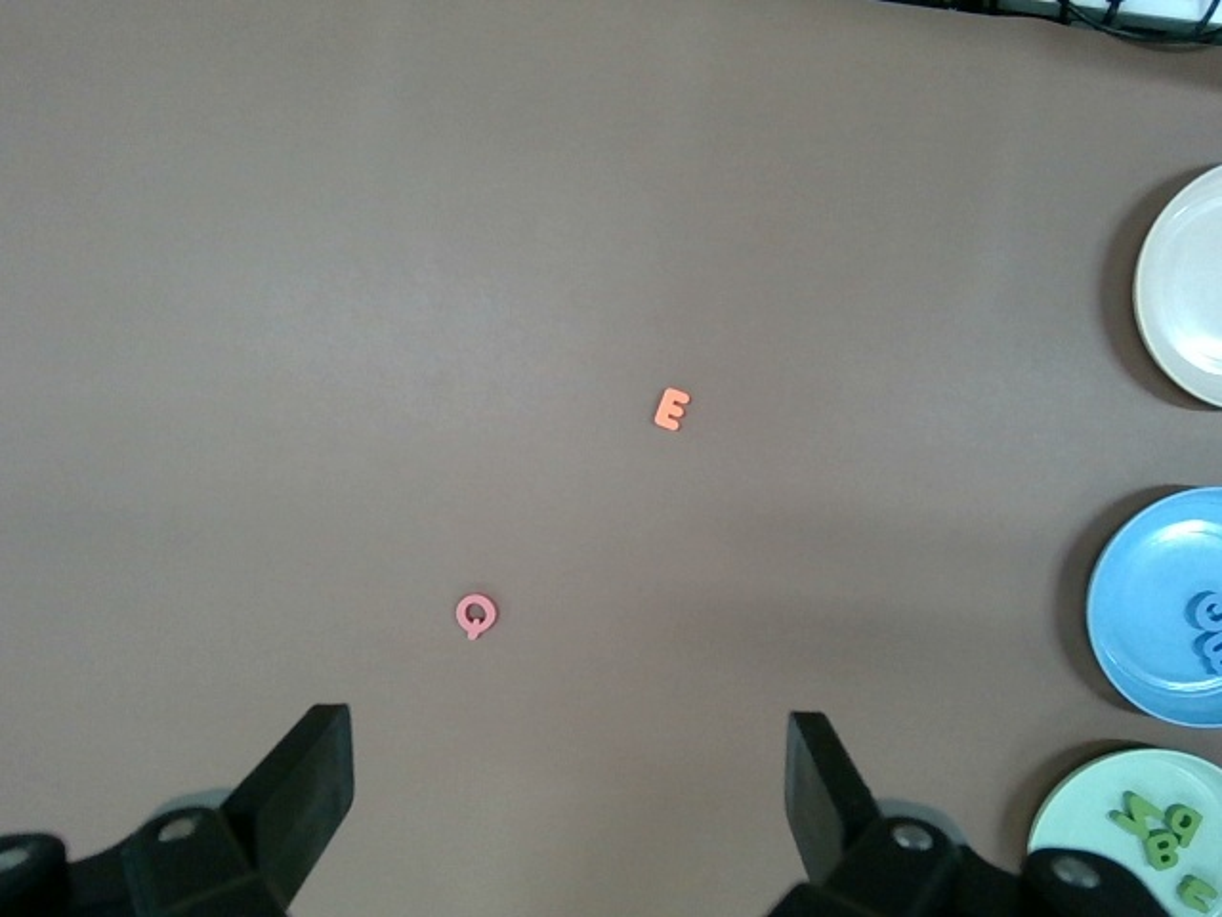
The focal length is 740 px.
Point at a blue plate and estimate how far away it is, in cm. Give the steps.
Location: (1156, 583)
Endpoints: (1154, 505), (1154, 715)
Size in the image = 715 - 505 = 210 px
True size ≈ 17.3 cm
Distance from the camera = focal length × true size / size in the image = 740 × 17.3 / 210 = 61.0 cm
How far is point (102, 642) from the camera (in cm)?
63.6
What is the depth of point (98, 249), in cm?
61.3
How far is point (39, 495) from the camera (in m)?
0.628
